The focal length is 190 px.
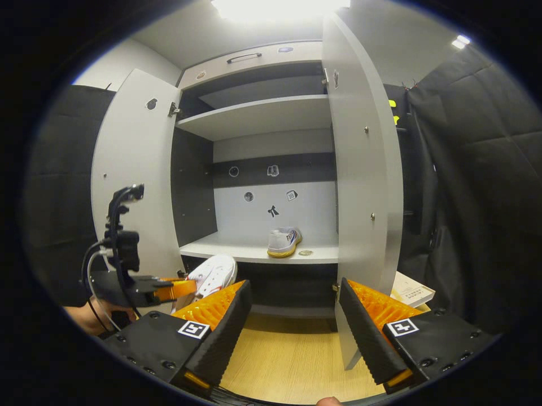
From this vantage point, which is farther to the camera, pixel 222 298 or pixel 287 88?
pixel 287 88

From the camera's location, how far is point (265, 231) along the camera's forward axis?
711 millimetres

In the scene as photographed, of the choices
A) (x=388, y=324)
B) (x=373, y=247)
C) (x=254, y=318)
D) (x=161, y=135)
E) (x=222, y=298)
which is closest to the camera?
(x=388, y=324)

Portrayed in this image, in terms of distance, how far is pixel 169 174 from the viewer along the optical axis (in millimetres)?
473

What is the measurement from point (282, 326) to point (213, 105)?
0.965 m

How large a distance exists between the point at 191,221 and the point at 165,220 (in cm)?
13.9

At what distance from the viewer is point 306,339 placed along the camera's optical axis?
0.384 m

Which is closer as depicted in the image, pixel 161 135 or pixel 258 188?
pixel 161 135

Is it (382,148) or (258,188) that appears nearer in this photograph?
(382,148)

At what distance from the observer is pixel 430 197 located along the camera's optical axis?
2.375 ft

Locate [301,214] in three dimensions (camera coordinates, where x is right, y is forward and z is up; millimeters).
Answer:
(115, 673, -49)

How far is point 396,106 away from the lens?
776 mm

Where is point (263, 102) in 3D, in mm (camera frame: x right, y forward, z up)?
(-30, 426, 310)

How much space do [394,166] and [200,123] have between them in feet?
1.890

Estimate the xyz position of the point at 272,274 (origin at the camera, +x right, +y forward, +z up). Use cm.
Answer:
(-0.1, 64.9, -31.3)

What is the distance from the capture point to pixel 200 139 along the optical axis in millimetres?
632

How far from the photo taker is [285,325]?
46.6cm

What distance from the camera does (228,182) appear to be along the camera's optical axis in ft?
2.404

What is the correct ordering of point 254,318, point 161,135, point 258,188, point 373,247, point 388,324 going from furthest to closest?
point 258,188
point 254,318
point 161,135
point 373,247
point 388,324

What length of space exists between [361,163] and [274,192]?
0.510 metres

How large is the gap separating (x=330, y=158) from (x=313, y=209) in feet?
0.746

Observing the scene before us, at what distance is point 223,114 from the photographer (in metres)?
0.468

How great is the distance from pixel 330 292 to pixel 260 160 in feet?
1.945
